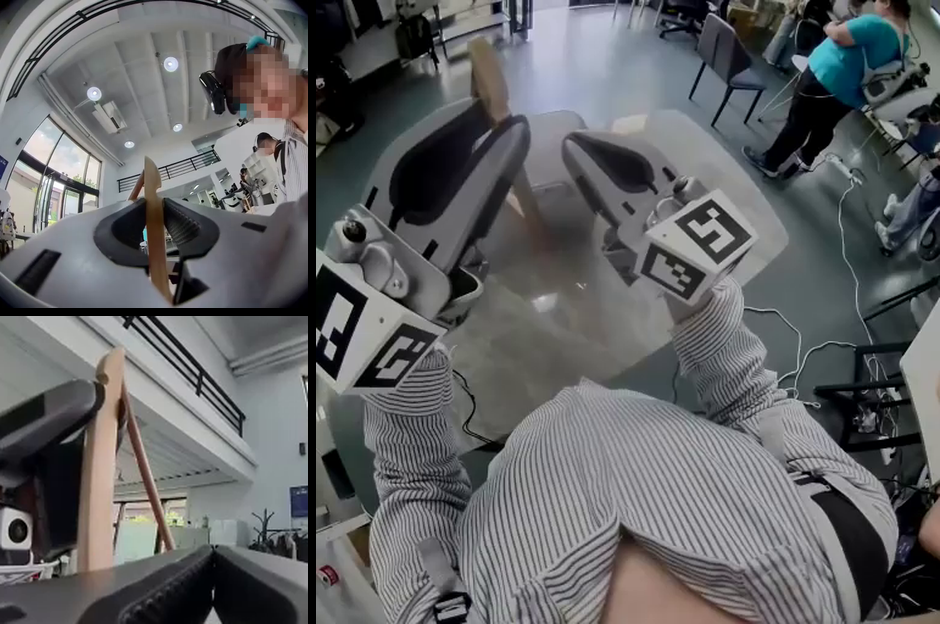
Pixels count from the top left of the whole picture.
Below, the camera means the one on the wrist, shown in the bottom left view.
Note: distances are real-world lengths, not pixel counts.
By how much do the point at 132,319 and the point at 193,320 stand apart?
5.971ft

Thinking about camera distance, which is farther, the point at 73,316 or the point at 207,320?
the point at 207,320

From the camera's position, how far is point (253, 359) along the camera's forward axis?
137.62 inches

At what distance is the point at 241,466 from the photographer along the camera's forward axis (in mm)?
2953

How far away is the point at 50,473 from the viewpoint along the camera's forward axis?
16.5 centimetres

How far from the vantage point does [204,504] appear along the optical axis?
3.662 metres

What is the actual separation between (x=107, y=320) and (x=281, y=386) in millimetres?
3209

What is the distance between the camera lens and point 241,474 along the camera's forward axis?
2.980 m

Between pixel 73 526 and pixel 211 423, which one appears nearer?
pixel 73 526

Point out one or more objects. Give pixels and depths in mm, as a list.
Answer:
- small blue sign (303,501): 2463 mm

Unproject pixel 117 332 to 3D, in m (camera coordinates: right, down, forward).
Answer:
(-0.366, -1.153, 1.676)

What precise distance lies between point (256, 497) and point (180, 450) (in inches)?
53.35

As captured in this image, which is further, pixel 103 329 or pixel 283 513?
pixel 283 513

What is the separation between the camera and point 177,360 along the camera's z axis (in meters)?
2.720

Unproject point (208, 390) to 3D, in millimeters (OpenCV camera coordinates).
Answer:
(796, -1200, 3051)

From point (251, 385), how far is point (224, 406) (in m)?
1.121

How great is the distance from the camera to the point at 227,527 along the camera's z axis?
9.172 feet

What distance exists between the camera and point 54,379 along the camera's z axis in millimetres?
2214
